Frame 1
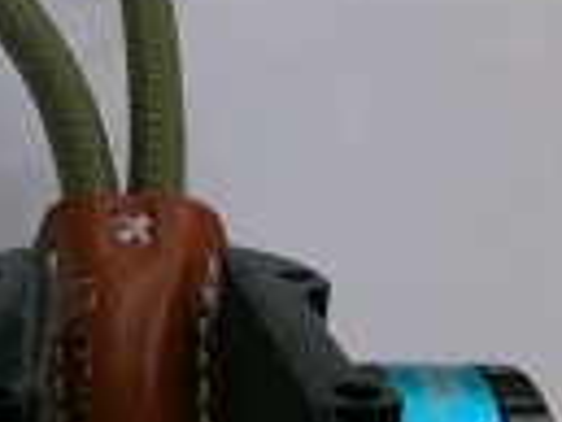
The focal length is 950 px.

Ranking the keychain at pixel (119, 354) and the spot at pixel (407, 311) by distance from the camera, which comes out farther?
The spot at pixel (407, 311).
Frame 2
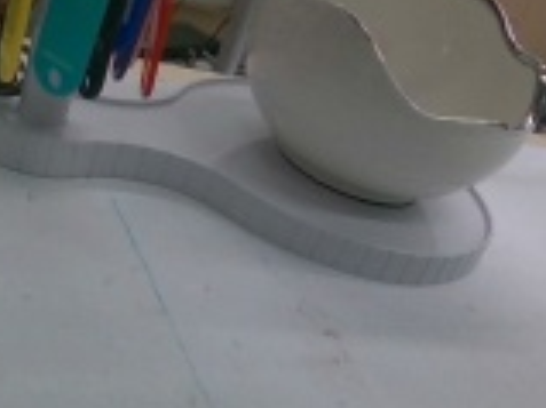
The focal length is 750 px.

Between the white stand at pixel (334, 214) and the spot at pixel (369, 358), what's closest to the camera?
The spot at pixel (369, 358).
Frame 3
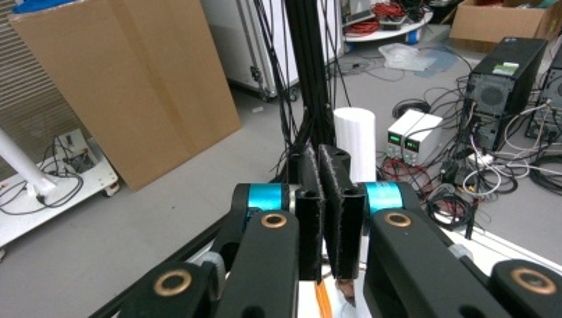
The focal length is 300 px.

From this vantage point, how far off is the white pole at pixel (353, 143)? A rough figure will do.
Approx. 6 inches.
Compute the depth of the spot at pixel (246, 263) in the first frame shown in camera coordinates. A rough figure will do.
Approx. 4 inches.
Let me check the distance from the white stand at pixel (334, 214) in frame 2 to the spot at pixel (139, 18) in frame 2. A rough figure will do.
Approx. 5 inches.
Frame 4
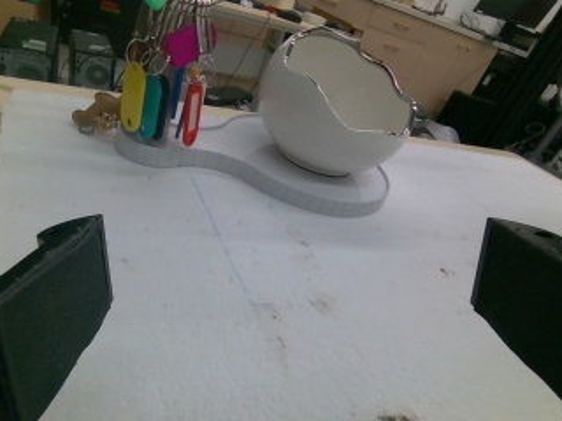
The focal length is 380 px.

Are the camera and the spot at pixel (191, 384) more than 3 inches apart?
Yes.
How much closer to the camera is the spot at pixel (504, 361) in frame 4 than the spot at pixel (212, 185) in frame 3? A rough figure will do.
51 inches.
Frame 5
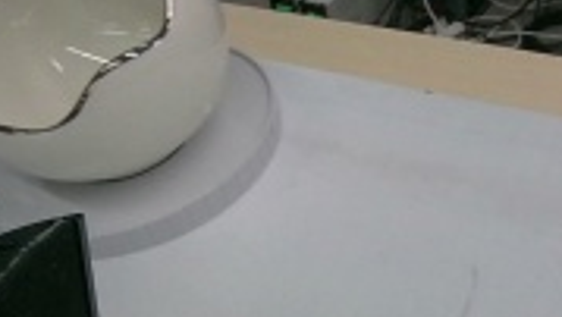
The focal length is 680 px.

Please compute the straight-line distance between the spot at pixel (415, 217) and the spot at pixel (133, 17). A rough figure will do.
Approx. 7 inches.
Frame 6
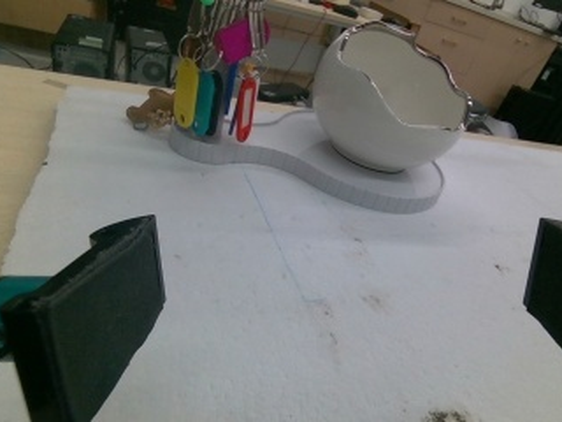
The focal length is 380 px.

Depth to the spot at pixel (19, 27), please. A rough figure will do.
Approx. 78 inches.
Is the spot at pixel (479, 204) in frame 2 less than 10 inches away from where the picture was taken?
No.
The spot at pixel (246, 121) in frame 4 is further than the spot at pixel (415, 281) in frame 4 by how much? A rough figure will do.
Approx. 5 inches.
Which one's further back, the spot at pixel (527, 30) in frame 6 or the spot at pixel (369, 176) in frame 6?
The spot at pixel (527, 30) in frame 6.
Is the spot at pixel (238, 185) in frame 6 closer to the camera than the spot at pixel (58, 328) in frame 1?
No.
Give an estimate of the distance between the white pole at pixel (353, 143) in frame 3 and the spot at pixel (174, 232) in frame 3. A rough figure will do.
Approx. 53 inches.
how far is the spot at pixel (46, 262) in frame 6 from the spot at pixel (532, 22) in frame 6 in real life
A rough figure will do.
Approx. 141 inches.
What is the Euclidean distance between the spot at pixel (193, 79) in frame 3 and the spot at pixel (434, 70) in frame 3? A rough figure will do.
Approx. 61 inches.
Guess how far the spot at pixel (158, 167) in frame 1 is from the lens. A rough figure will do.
Approx. 5 inches.
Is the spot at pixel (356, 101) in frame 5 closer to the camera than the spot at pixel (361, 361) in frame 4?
No.
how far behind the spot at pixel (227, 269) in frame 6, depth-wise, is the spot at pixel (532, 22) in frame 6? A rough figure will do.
Approx. 100 inches.
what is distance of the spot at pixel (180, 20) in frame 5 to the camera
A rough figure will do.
Approx. 12 inches.
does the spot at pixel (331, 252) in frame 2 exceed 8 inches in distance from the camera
Yes.
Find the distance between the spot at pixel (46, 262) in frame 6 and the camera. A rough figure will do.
Approx. 7 inches.
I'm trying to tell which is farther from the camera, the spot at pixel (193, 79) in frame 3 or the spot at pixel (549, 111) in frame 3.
The spot at pixel (193, 79) in frame 3.
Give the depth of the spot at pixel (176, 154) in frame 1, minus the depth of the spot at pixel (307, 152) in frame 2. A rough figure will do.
-8 inches.
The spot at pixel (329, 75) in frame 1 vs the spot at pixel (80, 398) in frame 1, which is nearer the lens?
The spot at pixel (80, 398) in frame 1.
